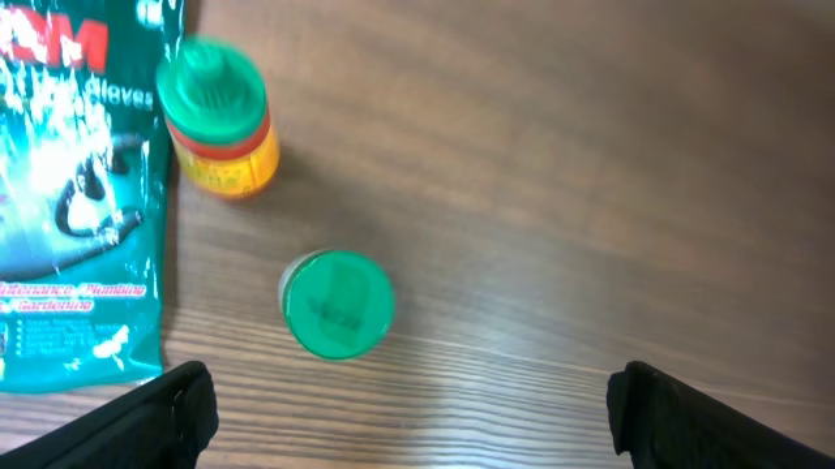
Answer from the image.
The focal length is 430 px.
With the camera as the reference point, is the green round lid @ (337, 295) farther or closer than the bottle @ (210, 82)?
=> Farther.
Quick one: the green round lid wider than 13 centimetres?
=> No.
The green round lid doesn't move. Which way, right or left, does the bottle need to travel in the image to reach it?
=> Right.
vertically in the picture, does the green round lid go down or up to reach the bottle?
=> Up.
